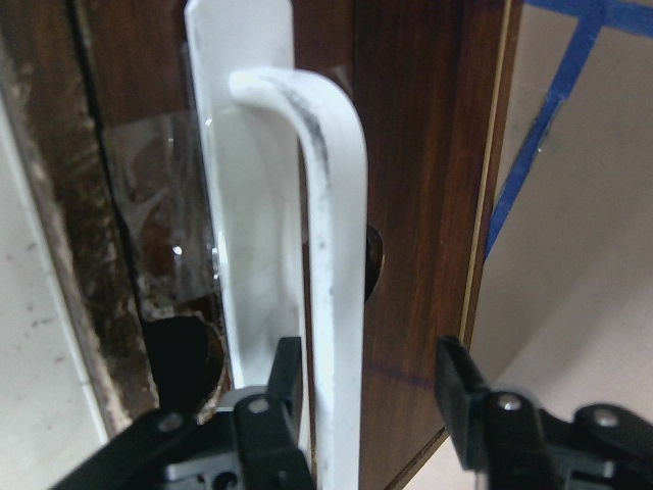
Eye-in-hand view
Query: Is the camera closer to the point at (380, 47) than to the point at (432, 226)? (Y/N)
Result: Y.
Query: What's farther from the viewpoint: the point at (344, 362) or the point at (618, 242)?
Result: The point at (618, 242).
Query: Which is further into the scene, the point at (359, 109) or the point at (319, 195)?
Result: The point at (359, 109).
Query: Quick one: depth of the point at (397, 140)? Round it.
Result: 0.17 meters.
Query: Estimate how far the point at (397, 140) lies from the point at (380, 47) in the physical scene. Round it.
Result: 0.03 meters.
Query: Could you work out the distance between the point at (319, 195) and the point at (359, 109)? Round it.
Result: 0.06 meters.
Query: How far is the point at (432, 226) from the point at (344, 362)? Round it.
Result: 0.11 meters.
